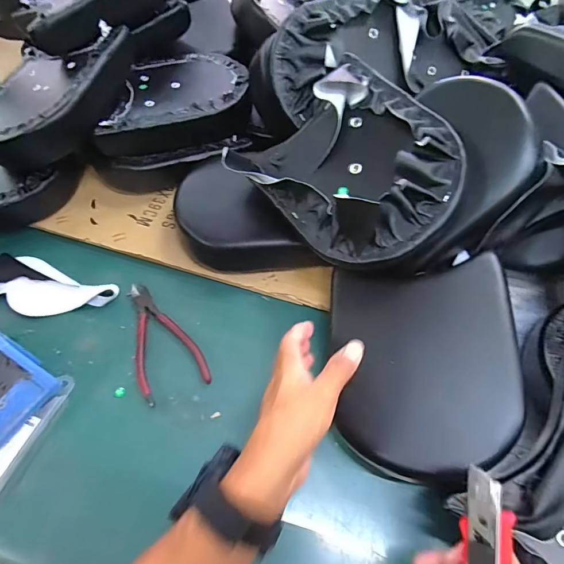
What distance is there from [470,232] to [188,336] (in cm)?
32.8

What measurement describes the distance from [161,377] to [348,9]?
18.91 inches

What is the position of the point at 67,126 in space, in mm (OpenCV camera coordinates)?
(-266, -193, 477)

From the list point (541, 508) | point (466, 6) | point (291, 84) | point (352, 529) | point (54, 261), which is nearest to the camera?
point (541, 508)

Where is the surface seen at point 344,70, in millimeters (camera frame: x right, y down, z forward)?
(67, -228, 416)

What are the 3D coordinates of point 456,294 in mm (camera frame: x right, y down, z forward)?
(174, 12, 382)

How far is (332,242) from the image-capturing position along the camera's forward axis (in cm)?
38.6

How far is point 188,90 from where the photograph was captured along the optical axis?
1.763ft

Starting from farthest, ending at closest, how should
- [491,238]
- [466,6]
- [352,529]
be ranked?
1. [466,6]
2. [491,238]
3. [352,529]

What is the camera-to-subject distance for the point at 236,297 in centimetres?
47.8

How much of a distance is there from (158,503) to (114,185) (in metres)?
0.420

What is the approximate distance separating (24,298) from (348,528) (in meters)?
0.443

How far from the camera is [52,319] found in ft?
1.530

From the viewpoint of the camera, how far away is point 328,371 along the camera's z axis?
0.292 m

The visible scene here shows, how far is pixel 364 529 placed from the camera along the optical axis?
1.141 ft

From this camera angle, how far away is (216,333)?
0.449 metres

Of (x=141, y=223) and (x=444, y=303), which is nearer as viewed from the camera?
(x=444, y=303)

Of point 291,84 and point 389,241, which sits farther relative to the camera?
point 291,84

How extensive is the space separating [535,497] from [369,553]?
0.145 meters

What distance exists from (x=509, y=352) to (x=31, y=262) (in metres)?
0.568

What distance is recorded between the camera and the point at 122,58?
53.6 centimetres

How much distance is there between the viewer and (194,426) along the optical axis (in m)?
0.397

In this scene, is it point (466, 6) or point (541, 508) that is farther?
point (466, 6)
